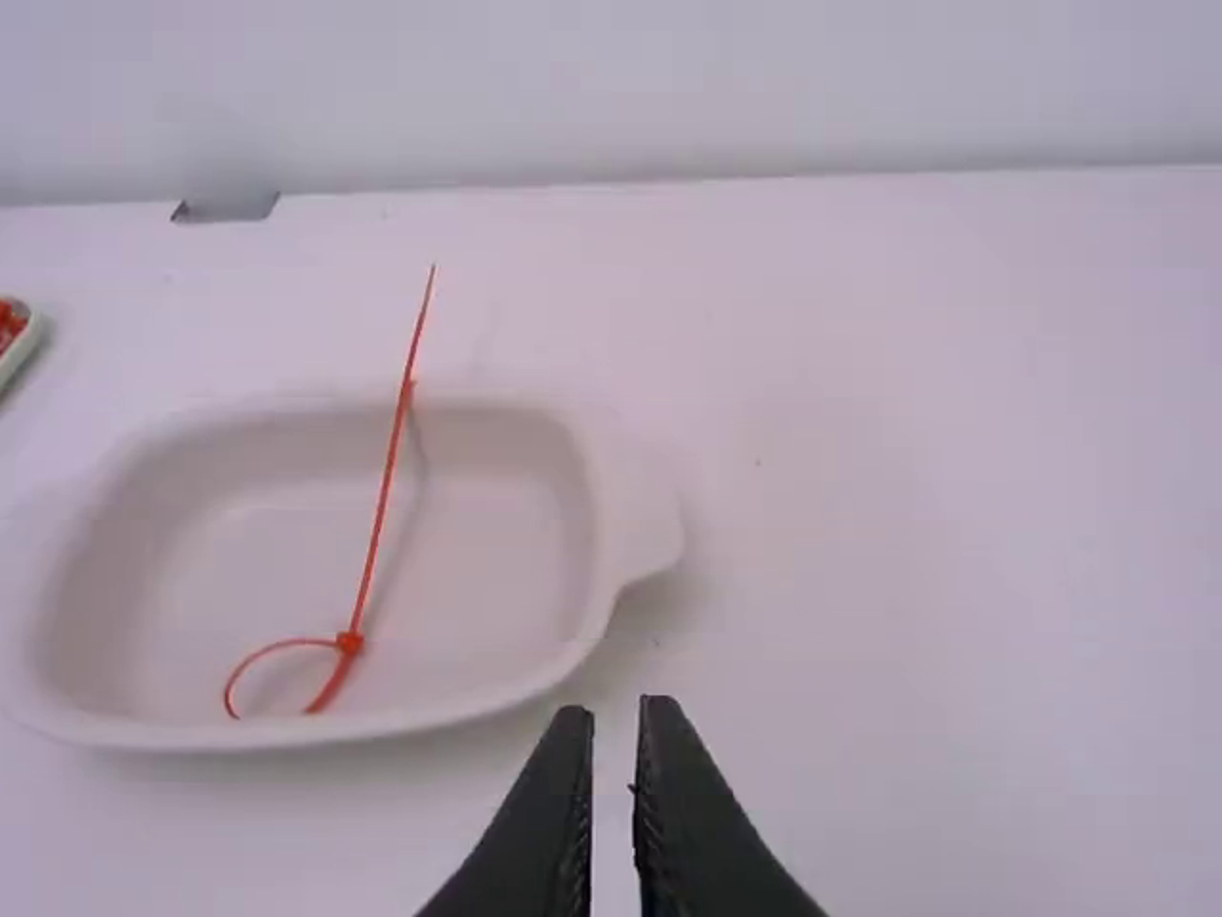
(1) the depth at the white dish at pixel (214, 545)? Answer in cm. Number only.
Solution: 29.8
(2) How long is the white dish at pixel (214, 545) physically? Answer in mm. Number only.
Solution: 212
